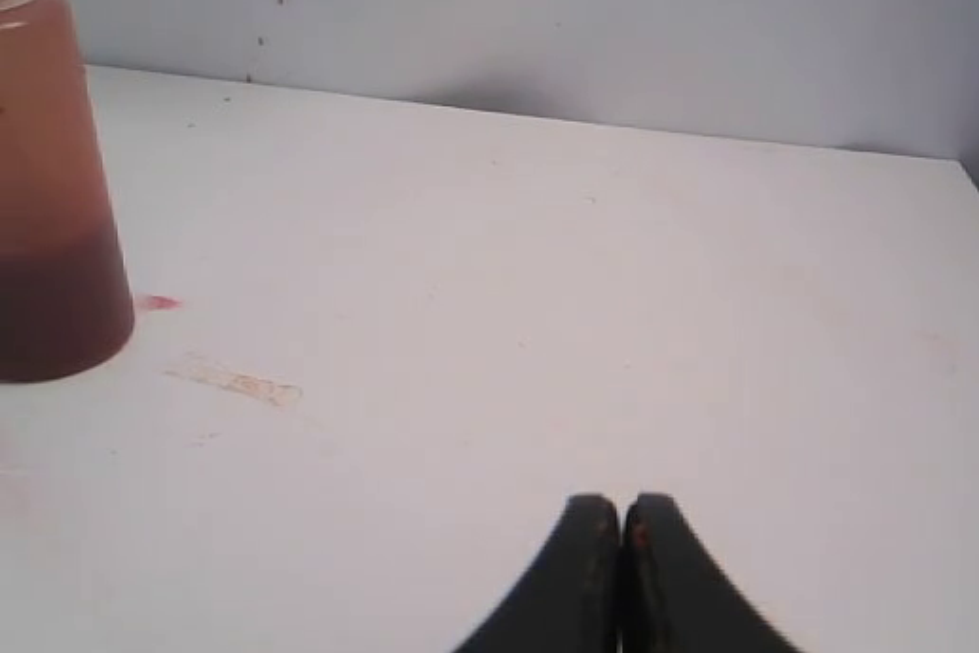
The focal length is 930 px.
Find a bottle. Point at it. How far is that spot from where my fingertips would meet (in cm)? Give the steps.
Where the fingertips would meet: at (617, 611), depth ≈ 12.0 cm
Bottle: at (48, 217), depth ≈ 37.0 cm
Ahead = object depth − fingertip depth = 37.0 − 12.0 = 25.0 cm
Right of the fingertips ≈ -22.0 cm
Down from the fingertips ≈ -8.5 cm
Distance = √(ahead² + right² + down²) = √(25.0² + (-22.0)² + (-8.5)²) = 34.4 cm
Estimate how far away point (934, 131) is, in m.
0.71
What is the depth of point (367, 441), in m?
0.39
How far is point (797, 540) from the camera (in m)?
0.37
